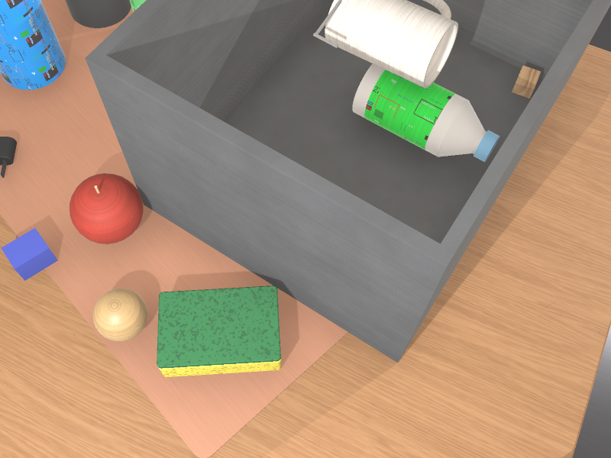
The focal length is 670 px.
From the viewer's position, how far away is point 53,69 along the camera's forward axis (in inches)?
29.09

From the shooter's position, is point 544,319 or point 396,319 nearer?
point 396,319

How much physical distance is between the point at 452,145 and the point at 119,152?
0.349m

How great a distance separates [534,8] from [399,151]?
8.18 inches

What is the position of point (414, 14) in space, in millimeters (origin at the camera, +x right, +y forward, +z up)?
(103, 634, 204)

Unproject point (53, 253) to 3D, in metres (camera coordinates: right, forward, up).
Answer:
(-0.243, 0.645, -0.024)

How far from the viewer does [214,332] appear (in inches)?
23.18

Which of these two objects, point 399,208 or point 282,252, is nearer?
point 282,252

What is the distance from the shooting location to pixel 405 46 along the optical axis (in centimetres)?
63.1

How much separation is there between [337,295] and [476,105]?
0.311 meters

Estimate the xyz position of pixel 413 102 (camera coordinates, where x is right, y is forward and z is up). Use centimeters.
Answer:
(10.9, 67.3, 12.7)

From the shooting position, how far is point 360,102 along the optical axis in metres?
0.696

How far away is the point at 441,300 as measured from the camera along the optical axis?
25.46 inches

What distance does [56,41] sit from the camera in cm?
73.4

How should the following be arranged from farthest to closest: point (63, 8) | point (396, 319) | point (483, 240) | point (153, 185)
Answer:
point (63, 8) → point (483, 240) → point (153, 185) → point (396, 319)

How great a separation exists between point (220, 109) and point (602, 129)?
1.385 feet

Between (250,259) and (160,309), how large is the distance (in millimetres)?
94

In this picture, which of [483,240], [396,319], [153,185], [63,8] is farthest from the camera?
[63,8]

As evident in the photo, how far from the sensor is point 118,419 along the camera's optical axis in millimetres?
590

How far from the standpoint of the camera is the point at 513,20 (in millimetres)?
739

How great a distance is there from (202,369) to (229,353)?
0.031 m

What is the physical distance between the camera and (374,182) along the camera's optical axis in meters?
0.701

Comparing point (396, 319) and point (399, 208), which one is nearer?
point (396, 319)
